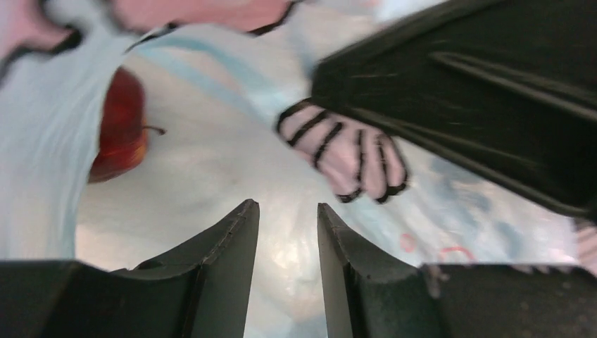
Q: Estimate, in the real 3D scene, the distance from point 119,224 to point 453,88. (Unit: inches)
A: ~9.2 in.
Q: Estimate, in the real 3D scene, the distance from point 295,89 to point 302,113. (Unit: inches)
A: ~0.4 in.
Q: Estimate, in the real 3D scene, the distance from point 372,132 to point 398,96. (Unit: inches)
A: ~0.7 in.
